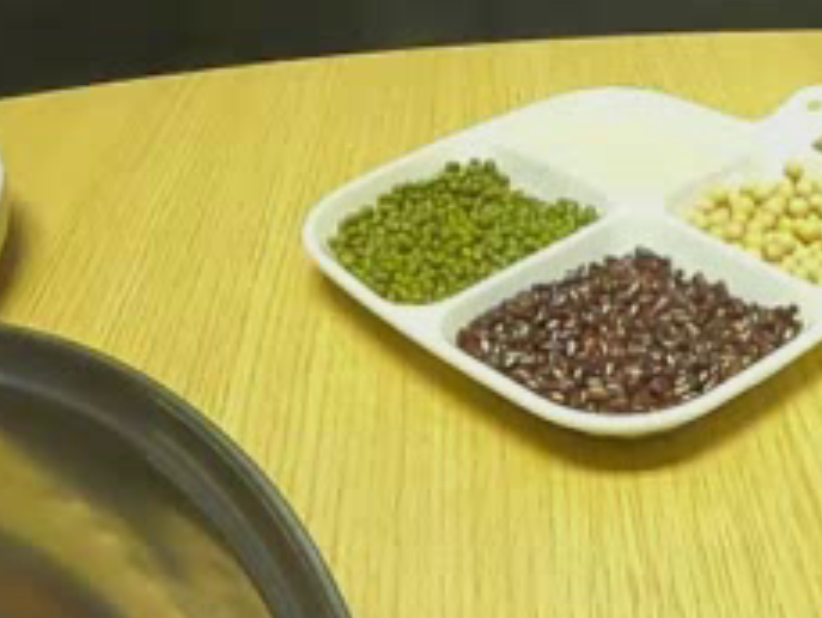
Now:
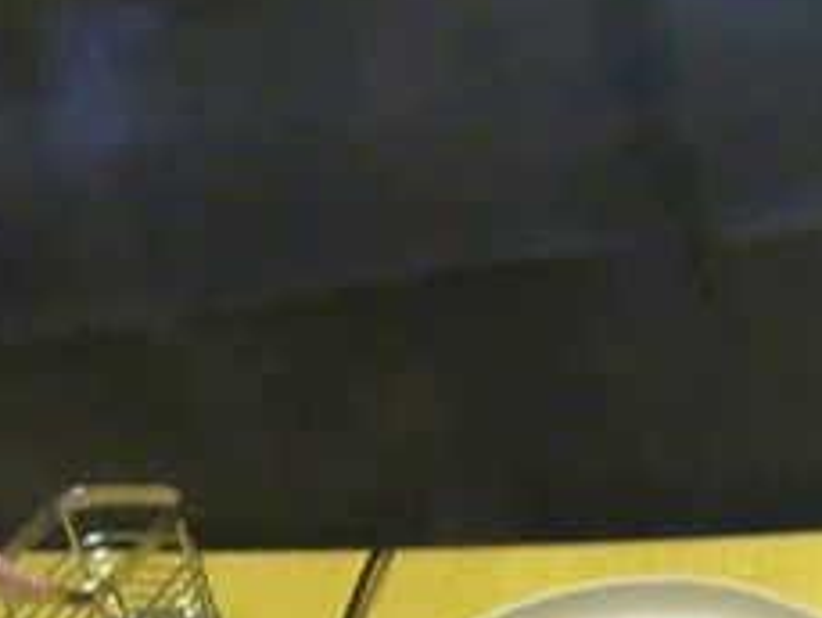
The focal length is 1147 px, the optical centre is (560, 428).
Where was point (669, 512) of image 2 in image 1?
out of view
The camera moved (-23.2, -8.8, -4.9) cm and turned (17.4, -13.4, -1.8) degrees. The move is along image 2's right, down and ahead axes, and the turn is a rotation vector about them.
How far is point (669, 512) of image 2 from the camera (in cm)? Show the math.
In image 1: out of view, so can't triangulate
Estimated depth ≈ 66.4 cm
